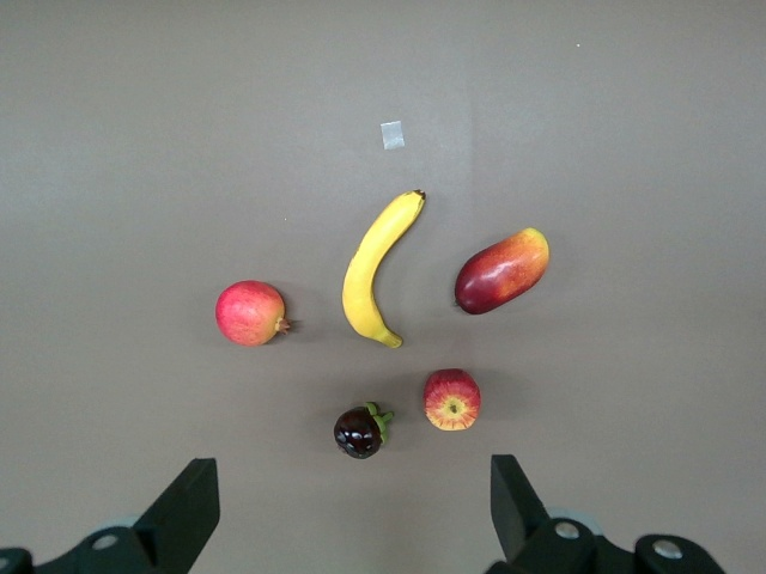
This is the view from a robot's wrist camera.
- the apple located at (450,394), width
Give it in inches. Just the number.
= 2.5
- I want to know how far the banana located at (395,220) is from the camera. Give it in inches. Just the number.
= 20.5
